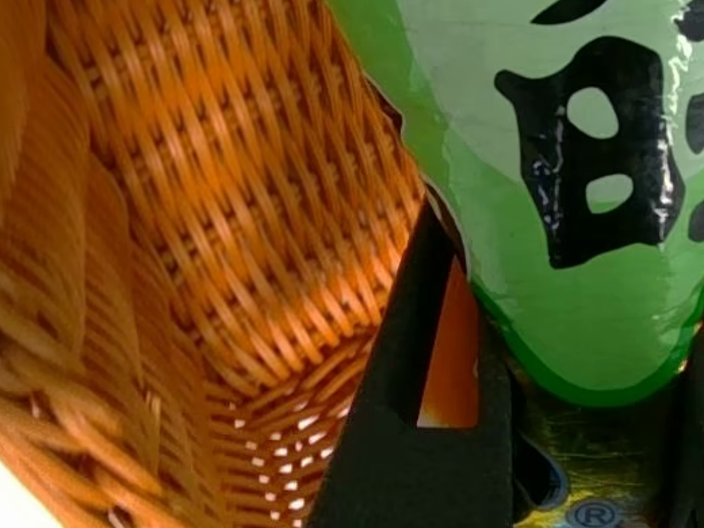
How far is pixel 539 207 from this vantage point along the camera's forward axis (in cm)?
7.2

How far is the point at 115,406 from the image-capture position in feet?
0.468

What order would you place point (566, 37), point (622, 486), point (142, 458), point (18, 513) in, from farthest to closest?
1. point (18, 513)
2. point (142, 458)
3. point (622, 486)
4. point (566, 37)

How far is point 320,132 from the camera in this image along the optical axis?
22.3cm

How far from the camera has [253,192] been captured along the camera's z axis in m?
0.221

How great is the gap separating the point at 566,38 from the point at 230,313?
0.173 meters

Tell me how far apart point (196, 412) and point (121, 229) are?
46mm

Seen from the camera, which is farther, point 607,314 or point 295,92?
point 295,92

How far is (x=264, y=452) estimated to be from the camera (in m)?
0.228

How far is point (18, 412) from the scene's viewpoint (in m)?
0.124

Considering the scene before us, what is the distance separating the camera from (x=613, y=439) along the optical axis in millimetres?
88

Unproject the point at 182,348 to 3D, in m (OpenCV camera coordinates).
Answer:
(-0.039, 0.019, 0.217)

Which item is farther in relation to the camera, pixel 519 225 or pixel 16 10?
pixel 16 10

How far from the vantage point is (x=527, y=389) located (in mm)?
87

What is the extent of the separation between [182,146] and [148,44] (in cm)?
2.5

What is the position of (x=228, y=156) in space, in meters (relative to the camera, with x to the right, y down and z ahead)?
(-0.028, -0.026, 0.214)

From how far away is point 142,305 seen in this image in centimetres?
19.5

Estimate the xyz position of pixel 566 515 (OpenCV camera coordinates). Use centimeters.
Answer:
(2.3, 2.7, 9.5)

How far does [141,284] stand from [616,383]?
0.447 ft

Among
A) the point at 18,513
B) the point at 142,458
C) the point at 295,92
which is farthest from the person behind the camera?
the point at 18,513

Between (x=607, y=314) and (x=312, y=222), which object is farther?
(x=312, y=222)

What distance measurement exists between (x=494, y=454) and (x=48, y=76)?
0.438 feet
